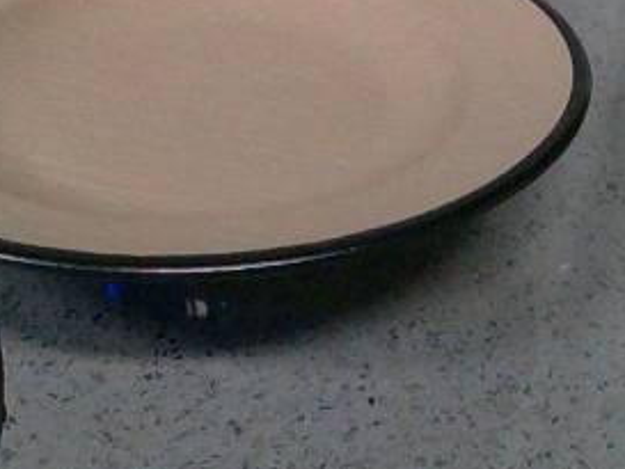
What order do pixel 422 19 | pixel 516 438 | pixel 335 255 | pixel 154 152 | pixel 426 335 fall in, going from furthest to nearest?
pixel 422 19, pixel 154 152, pixel 426 335, pixel 516 438, pixel 335 255

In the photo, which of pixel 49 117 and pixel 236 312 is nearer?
pixel 236 312

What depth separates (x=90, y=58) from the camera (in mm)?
316

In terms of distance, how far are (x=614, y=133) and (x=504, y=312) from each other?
0.115 metres

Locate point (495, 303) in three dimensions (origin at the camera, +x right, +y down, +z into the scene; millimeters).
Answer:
(49, 18, 248)

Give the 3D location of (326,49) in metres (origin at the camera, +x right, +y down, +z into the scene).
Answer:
(0.005, -0.066, 0.319)

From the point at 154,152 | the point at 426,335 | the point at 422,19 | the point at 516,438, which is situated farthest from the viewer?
the point at 422,19

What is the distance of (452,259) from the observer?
0.262 metres

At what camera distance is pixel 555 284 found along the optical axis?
25.6cm

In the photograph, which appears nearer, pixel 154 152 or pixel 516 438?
pixel 516 438

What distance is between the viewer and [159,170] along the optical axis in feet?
0.890

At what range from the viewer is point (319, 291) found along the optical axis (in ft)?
0.813

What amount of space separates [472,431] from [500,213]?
0.296 ft

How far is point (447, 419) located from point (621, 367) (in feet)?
0.160

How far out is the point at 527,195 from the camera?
0.292 metres

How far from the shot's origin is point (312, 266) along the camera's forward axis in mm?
189

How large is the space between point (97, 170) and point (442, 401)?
0.403ft

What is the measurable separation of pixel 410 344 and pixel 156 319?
0.214 feet

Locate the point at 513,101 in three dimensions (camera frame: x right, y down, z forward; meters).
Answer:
(0.055, -0.037, 0.250)

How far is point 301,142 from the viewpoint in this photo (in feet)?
0.931

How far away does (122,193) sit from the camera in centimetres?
26.3

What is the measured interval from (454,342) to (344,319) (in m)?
0.028

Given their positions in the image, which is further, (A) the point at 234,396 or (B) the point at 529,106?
(B) the point at 529,106
